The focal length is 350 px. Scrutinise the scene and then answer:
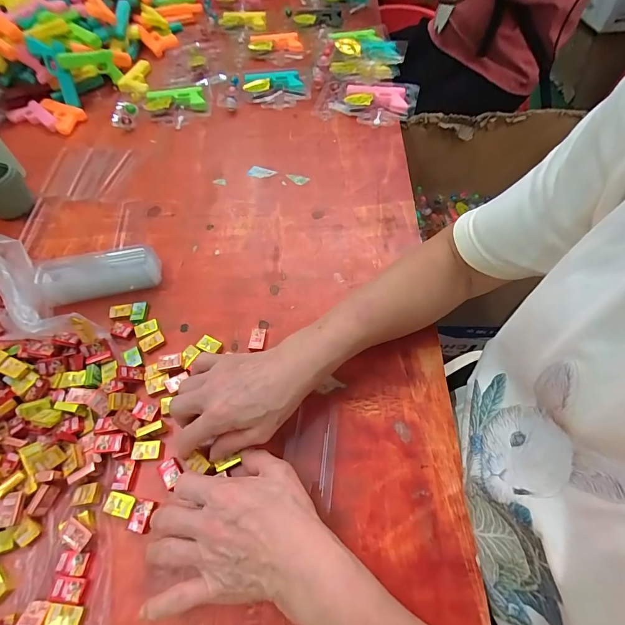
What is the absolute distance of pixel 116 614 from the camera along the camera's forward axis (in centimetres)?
27.9

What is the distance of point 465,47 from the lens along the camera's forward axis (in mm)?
863

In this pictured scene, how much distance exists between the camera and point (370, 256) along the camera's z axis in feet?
1.522

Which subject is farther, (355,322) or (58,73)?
(58,73)

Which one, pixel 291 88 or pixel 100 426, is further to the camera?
pixel 291 88

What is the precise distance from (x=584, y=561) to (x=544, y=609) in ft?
0.301

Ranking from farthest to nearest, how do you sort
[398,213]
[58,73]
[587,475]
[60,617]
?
1. [58,73]
2. [398,213]
3. [60,617]
4. [587,475]

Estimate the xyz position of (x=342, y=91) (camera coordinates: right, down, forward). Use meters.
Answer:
(0.055, -0.415, 0.656)

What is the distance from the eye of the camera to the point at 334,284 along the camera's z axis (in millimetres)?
443

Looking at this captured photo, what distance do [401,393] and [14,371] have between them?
40.7 cm

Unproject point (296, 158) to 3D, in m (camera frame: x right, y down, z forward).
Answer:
(-0.026, -0.256, 0.583)

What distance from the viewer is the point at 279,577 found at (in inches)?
9.21

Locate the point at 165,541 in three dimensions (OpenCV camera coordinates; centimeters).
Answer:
(-11.1, 17.3, 26.4)

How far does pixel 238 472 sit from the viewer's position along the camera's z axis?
13.03 inches

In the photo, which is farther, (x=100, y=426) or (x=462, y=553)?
(x=100, y=426)

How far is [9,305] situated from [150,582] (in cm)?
32.0

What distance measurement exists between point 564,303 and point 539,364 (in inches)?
1.70

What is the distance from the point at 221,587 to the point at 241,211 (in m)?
0.441

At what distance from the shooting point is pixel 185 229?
0.506 meters

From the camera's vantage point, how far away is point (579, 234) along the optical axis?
245 millimetres

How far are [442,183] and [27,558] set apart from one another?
1004 mm

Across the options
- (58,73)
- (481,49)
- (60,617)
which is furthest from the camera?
(481,49)

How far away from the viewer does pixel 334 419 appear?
35.1 centimetres
